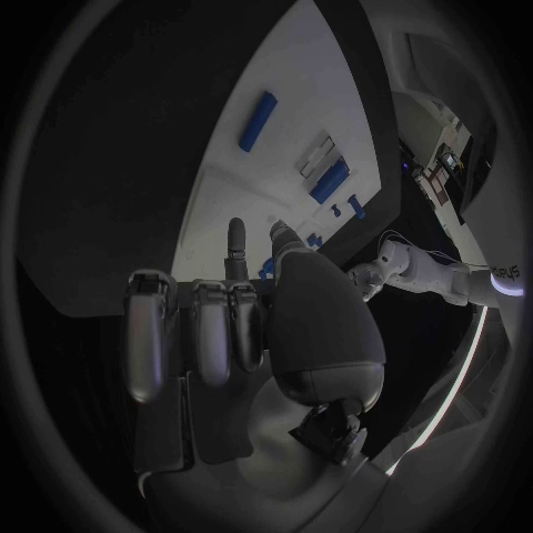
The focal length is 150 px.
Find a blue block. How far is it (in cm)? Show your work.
Pixel: (331, 179)
Endpoints: (314, 199), (345, 164)
Size in the image = sqrt((345 - 314)^2 + (199 - 164)^2) = 47 px
Physical size: about 6.2 cm
Distance from the camera = focal length * physical size / size in the image = 150 * 6.2 / 47 = 19.8 cm
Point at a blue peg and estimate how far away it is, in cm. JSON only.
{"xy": [258, 121], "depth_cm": 11.5}
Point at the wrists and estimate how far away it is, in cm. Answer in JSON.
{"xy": [385, 260], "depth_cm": 37.4}
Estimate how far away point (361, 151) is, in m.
0.193
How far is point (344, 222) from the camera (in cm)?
36.1
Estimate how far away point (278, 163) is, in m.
0.173
